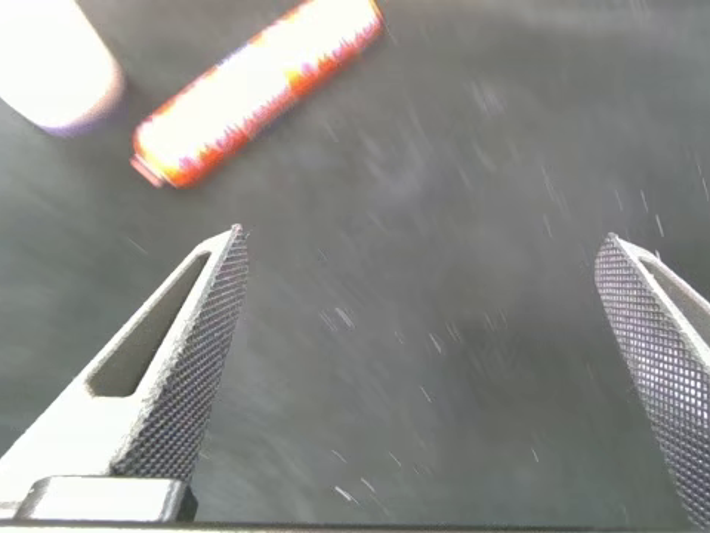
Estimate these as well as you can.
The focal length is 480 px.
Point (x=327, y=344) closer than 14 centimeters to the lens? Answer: no
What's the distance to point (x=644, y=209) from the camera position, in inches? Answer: 9.4
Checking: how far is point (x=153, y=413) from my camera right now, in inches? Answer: 3.1
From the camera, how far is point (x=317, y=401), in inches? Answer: 8.7
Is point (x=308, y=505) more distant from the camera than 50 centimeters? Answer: no
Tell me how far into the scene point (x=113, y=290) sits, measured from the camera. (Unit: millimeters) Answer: 259
